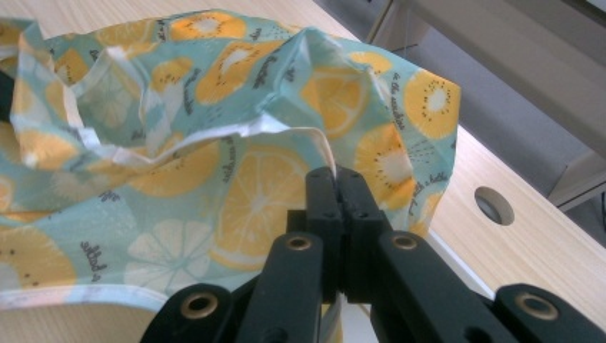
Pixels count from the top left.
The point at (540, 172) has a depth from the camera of 152.0 cm.
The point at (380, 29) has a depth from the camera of 136.3 cm.
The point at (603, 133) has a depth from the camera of 100.4 cm.
